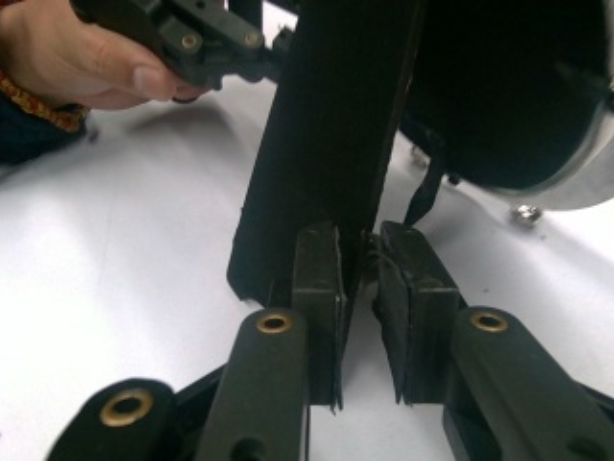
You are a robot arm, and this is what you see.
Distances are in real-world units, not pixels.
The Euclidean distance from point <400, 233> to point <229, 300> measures 10.7 cm.
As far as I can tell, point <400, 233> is 8.9 cm from the camera.
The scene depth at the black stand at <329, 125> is 9.4 cm.
